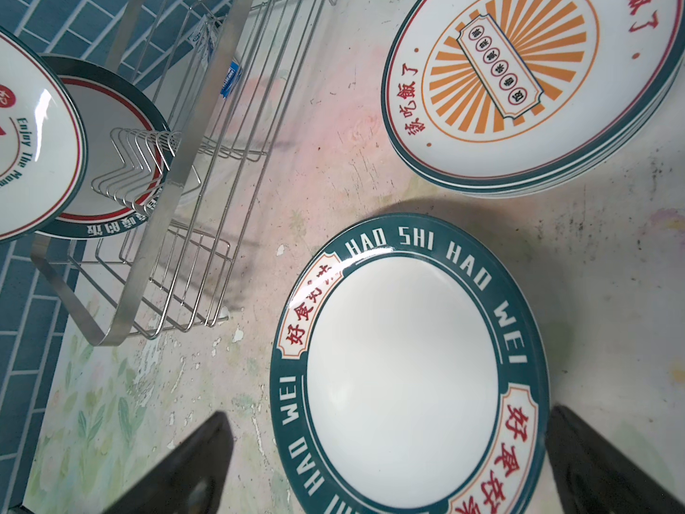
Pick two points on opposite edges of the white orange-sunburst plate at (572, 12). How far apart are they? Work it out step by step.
Physical size ≈ 17.5 cm
Edge pixels: (385, 68), (673, 68)
Size in pixels = 673 - 385 = 288 px
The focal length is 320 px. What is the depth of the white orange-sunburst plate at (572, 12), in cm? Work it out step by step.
Distance from the camera = focal length × physical size / size in pixels = 320 × 17.5 / 288 = 19.4 cm
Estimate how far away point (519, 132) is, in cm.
19.7
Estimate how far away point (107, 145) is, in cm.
39.2
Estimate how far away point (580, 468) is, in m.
0.071
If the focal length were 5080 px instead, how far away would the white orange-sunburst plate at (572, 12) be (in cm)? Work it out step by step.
Distance from the camera = focal length × physical size / size in pixels = 5080 × 17.5 / 288 = 308.7 cm
